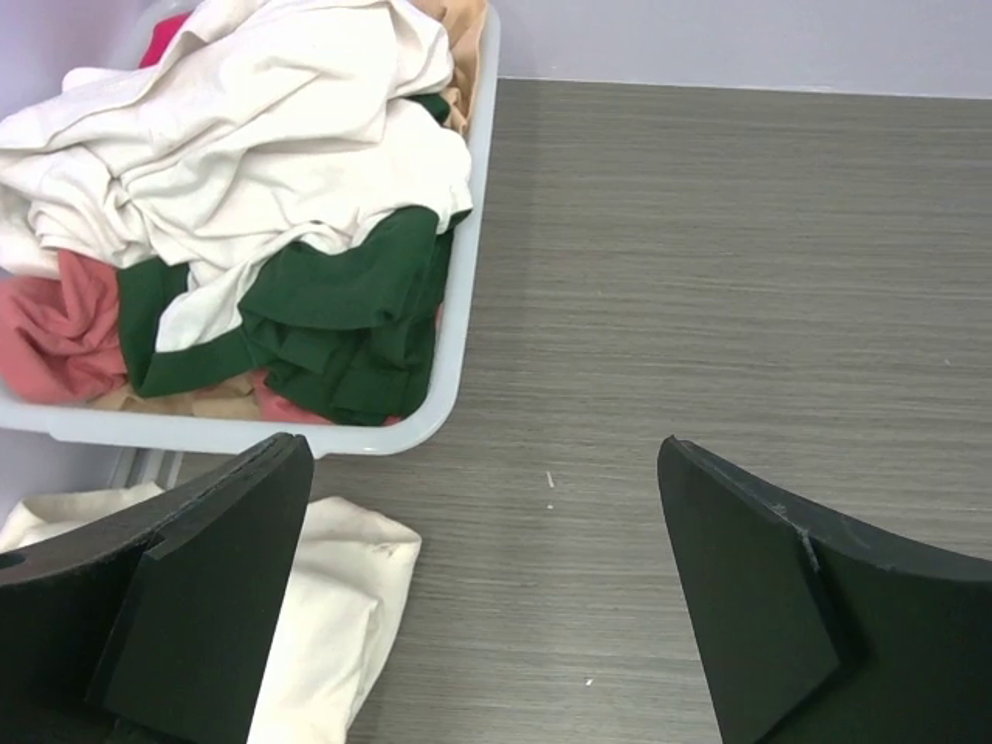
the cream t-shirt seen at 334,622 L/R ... Left.
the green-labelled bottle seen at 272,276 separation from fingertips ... Green-labelled bottle not found.
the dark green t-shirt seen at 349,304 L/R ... Left.
